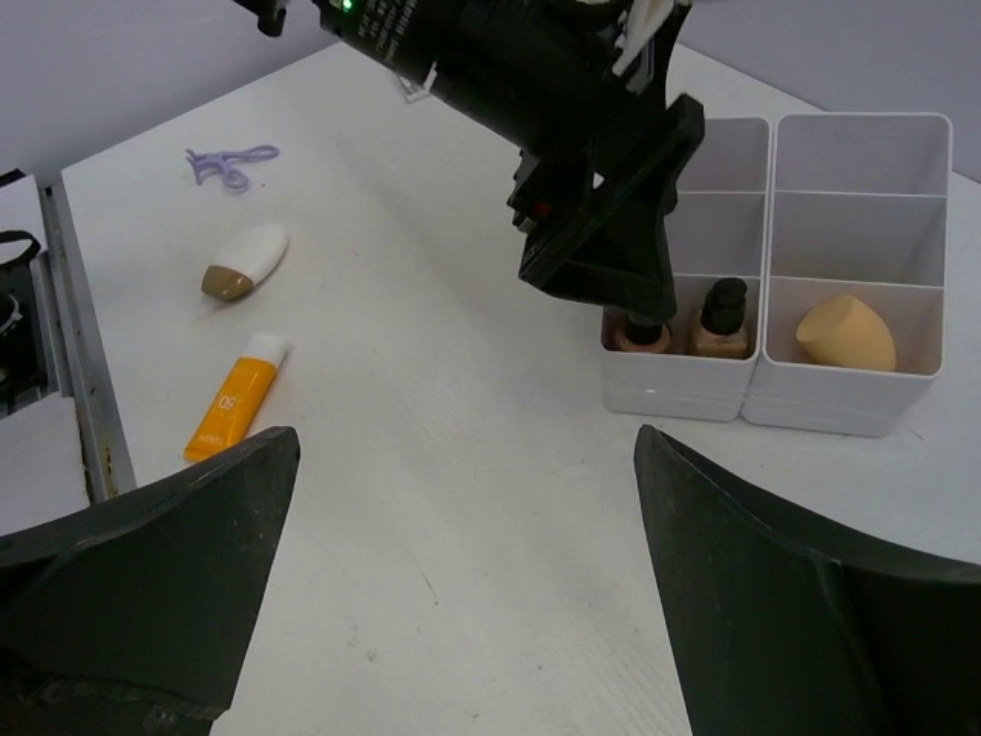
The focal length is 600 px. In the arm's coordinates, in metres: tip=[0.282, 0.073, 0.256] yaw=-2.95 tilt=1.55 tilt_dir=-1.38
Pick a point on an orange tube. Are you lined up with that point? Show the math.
Orange tube: at (239, 397)
Going straight down, the gripper lands at: (540, 665)
Offset right in the picture ~ -0.224 m
Offset up in the picture ~ 0.195 m
Picture right, in the arm's axes = (cos(yaw), sin(yaw)) = (cos(-2.95), sin(-2.95)) = (-0.982, -0.190)
Picture up, in the arm's axes = (-sin(yaw), cos(yaw)) = (0.190, -0.982)
Move = offset right * picture right + offset up * picture up = -0.224 * (-0.982, -0.190) + 0.195 * (0.190, -0.982) = (0.257, -0.149) m
Target = tip + move = (0.282, 0.073) + (0.257, -0.149) = (0.539, -0.076) m
Distance to move = sqrt(0.257**2 + (-0.149)**2) = 0.297 m
Lined up (within 0.02 m)? 0.297 >= 0.02, so no
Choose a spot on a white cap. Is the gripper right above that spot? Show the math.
White cap: at (270, 348)
Going straight down, the gripper lands at: (540, 665)
Offset right in the picture ~ -0.209 m
Offset up in the picture ~ 0.243 m
Picture right, in the arm's axes = (cos(yaw), sin(yaw)) = (cos(-2.95), sin(-2.95)) = (-0.982, -0.190)
Picture up, in the arm's axes = (-sin(yaw), cos(yaw)) = (0.190, -0.982)
Move = offset right * picture right + offset up * picture up = -0.209 * (-0.982, -0.190) + 0.243 * (0.190, -0.982) = (0.251, -0.199) m
Target = tip + move = (0.282, 0.073) + (0.251, -0.199) = (0.533, -0.126) m
Distance to move = sqrt(0.251**2 + (-0.199)**2) = 0.320 m
Lined up (within 0.02 m)? 0.320 >= 0.02, so no
